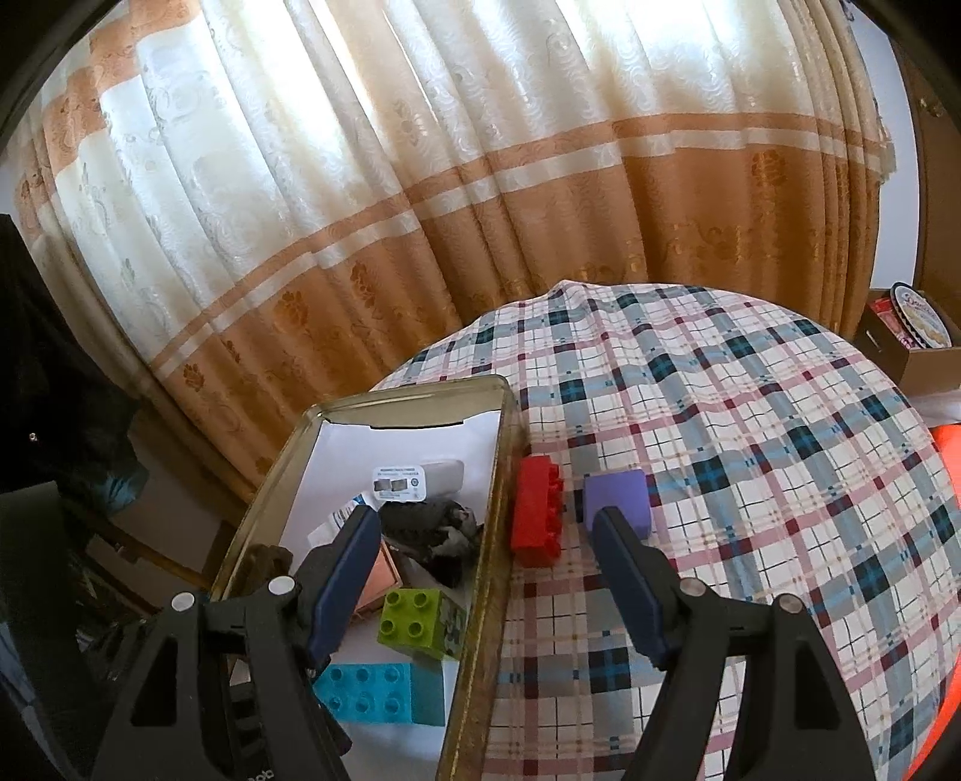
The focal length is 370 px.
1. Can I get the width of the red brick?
0.027 m
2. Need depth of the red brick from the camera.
0.200 m
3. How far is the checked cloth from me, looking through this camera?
0.214 m
